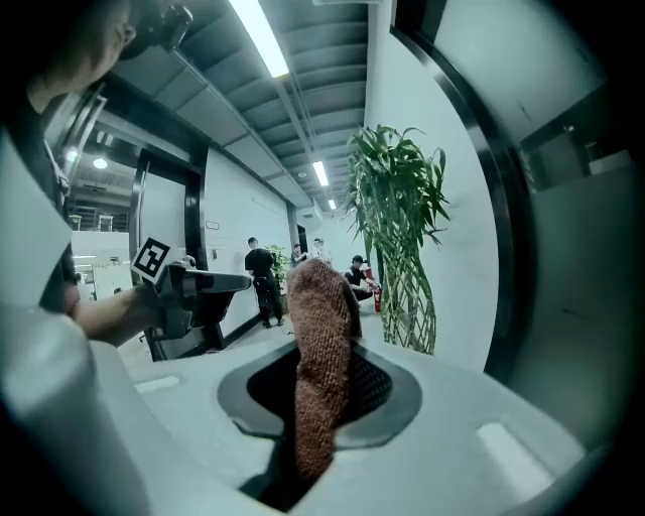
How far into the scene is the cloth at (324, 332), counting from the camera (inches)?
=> 3.0 inches
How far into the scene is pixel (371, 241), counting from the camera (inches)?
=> 39.9 inches
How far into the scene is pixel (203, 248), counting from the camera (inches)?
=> 72.0 inches
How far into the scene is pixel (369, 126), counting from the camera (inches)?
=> 77.0 inches
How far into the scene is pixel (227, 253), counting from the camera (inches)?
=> 91.7 inches
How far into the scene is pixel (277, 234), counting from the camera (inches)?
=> 167.1 inches
